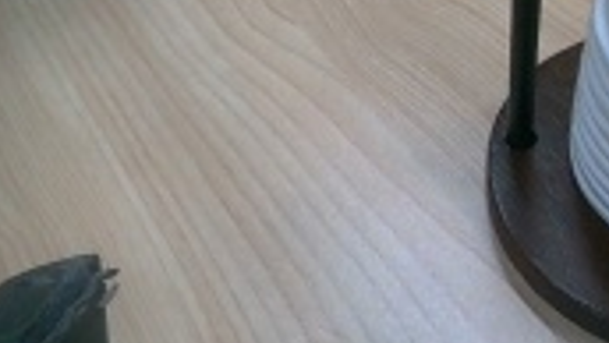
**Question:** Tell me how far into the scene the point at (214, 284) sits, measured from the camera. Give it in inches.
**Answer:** About 8.4in from the camera.

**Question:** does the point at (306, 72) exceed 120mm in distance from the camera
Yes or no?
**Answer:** yes

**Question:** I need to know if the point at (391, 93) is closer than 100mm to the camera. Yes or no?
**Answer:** no

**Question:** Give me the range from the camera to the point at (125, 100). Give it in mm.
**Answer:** 264mm or so.

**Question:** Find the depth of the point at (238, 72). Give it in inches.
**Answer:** Around 10.4in.

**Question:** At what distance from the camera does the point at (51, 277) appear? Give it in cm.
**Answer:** That's 9.4cm.

